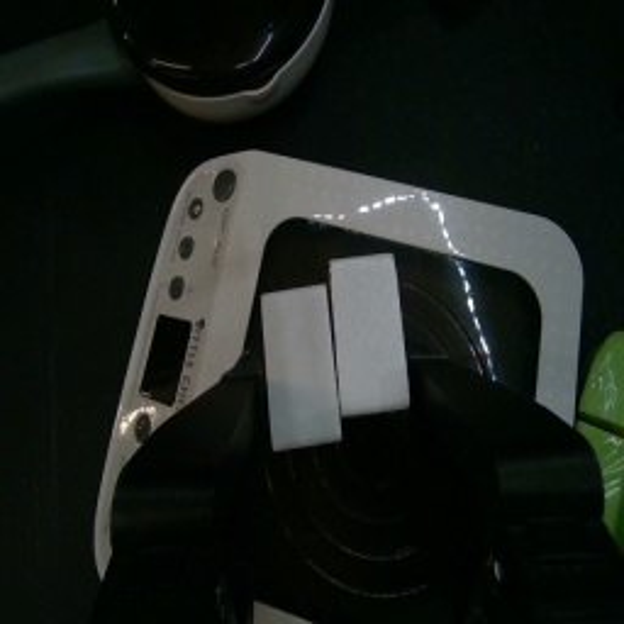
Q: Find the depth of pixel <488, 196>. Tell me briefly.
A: Approximately 18.9cm.
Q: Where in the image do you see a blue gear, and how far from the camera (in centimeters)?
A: This photo doesn't show any blue gear.
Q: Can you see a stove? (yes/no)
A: Yes
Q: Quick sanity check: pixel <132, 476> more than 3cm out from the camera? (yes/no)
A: Yes
